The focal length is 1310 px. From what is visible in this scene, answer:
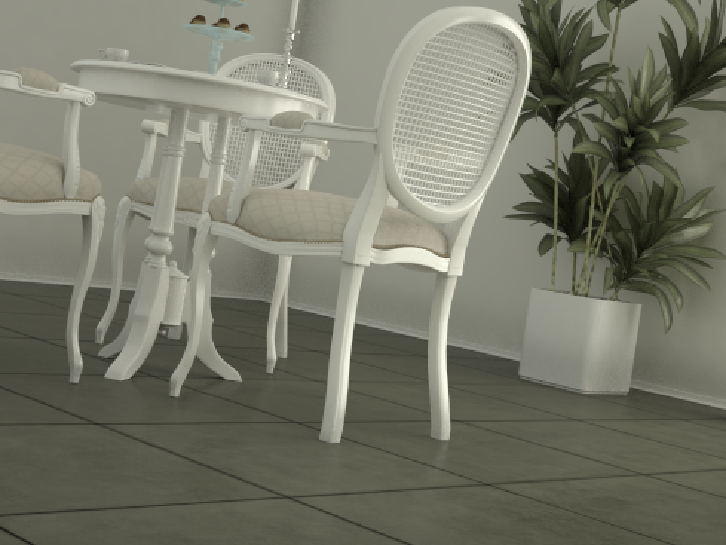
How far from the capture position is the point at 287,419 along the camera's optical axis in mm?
3301

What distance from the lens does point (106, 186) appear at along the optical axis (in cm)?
631

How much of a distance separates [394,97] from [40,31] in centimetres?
339

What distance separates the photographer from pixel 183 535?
206 centimetres

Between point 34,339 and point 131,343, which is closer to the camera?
point 131,343

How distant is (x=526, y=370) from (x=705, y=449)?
1250 mm

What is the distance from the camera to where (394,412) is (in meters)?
3.71

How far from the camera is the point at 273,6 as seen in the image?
6.88 metres

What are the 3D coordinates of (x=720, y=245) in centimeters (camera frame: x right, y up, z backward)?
(143, 11, -521)

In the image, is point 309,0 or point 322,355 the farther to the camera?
point 309,0

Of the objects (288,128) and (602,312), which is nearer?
(288,128)

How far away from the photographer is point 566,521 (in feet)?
8.49

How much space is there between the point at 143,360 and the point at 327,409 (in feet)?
2.48

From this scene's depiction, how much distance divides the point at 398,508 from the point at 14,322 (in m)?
2.31

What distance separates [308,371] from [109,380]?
960 millimetres

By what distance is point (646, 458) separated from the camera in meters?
3.57

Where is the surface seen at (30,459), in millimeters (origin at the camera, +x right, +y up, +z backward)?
(-601, -335, -2422)

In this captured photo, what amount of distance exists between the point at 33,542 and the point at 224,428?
45.5 inches

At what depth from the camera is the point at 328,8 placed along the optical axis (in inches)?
272

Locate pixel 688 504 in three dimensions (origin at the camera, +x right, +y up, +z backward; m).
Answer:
(0.73, -0.52, -2.98)

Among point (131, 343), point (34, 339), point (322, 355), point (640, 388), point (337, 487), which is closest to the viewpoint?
point (337, 487)

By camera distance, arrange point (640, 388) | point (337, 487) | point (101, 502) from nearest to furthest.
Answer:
point (101, 502)
point (337, 487)
point (640, 388)

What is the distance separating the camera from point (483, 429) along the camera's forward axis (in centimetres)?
363
